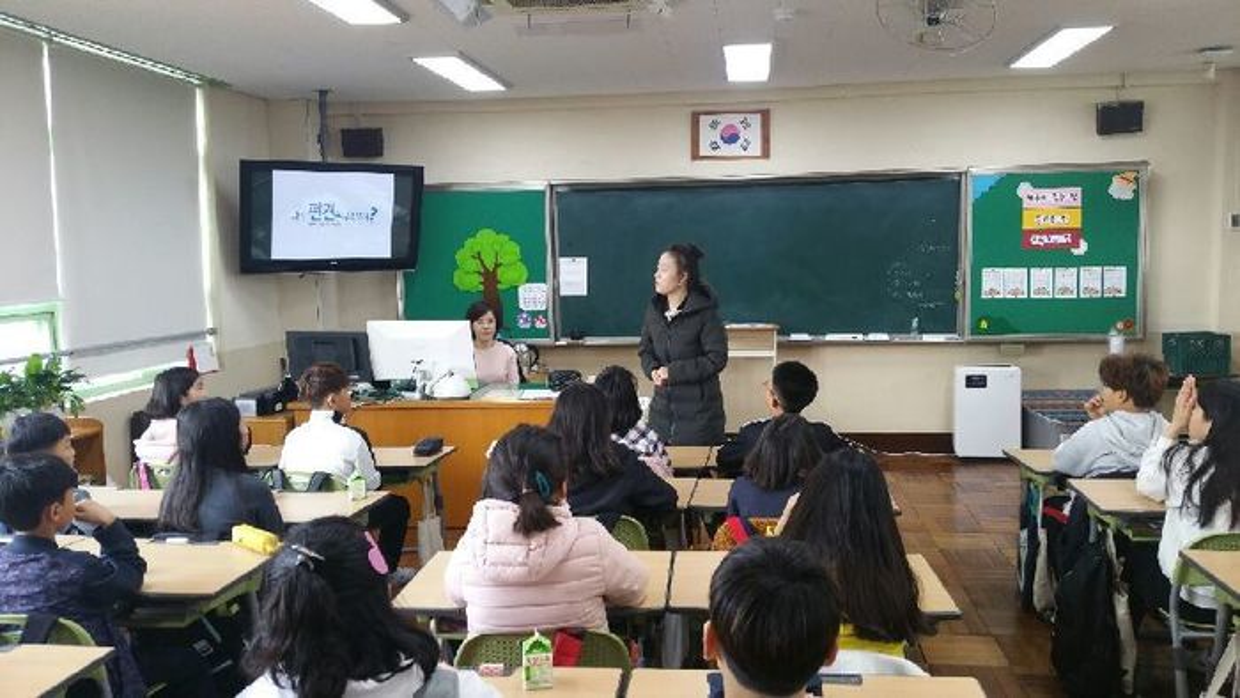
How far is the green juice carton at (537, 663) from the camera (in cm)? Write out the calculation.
Edge pixels: (536, 630), (536, 690)
Physical span: about 12.4 cm
Span in the image = 690 - 630 = 60 px
Focal length: about 1010 px
Depth = focal length * physical span / span in the image = 1010 * 12.4 / 60 = 208.7 cm
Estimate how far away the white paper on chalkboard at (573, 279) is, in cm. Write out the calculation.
Edge pixels: (573, 256), (573, 296)
Physical span: about 30.6 cm
Span in the image = 296 - 256 = 40 px
Depth = focal length * physical span / span in the image = 1010 * 30.6 / 40 = 772.6 cm
